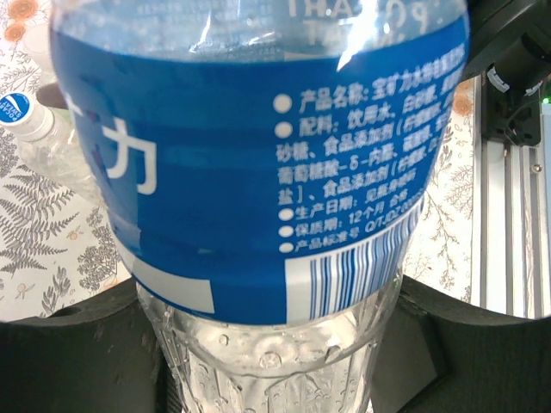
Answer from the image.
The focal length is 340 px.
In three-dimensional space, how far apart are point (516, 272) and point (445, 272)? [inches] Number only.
3.3
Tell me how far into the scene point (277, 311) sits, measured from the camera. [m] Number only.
0.070
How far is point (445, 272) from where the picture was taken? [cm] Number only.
37.7
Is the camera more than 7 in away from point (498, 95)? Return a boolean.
True
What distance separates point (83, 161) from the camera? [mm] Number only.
303
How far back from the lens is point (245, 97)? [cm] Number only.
4.2
